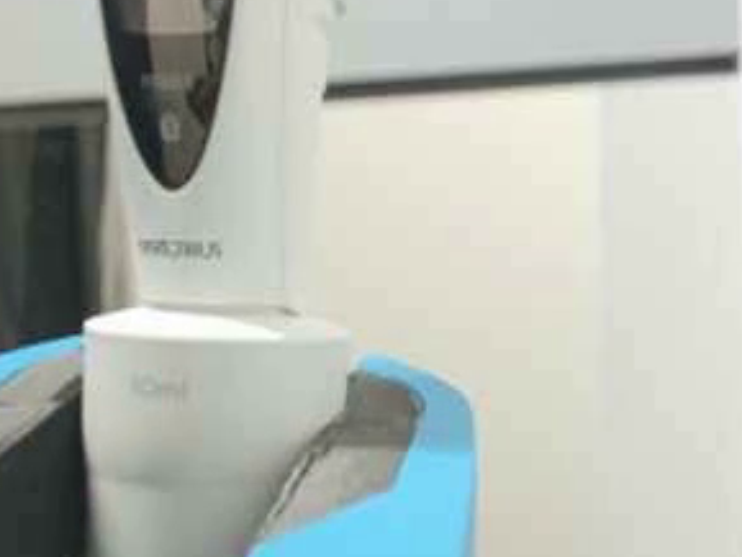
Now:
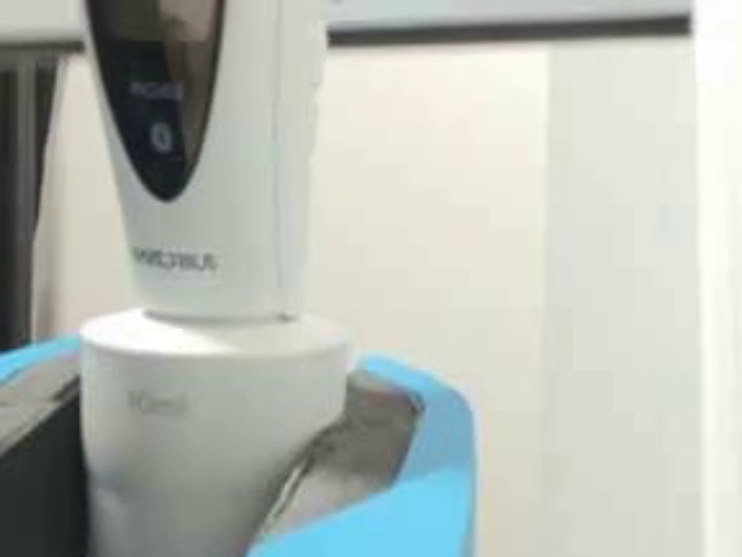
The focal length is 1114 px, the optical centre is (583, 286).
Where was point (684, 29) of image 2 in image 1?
[731, 64]
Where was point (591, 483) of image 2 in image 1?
[651, 519]
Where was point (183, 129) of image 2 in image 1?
moved
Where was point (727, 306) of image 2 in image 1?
out of view
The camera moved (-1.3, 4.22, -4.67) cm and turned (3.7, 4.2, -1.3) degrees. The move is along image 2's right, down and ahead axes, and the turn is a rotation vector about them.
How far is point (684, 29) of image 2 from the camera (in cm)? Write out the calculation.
In image 1: (731, 64)
Lens distortion: small
Corrected for the turn = (731, 64) rotated by (-3.7, -4.2, 1.3) degrees = (652, 142)
Disparity in y = 142 - 29 = 113 px
Pixels from centre = 142 - 286 = -144 px
Depth = (focal length · move down - pixels from centre · move ahead) / disparity = (1114 · 4.22 - (-144) · (-4.67)) / 113 = (4701.08 - 672.48) / 113 = 4028.6 / 113 = 35.7 cm
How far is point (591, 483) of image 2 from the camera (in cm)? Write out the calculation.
In image 1: (651, 519)
Lens distortion: small
Corrected for the turn = (651, 519) rotated by (-3.7, -4.2, 1.3) degrees = (563, 595)
Disparity in y = 595 - 483 = 112 px
Pixels from centre = 595 - 286 = 309 px
Depth = (focal length · move down - pixels from centre · move ahead) / disparity = (1114 · 4.22 - 309 · (-4.67)) / 112 = (4701.08 - (-1443.03)) / 112 = 6144.11 / 112 = 54.9 cm
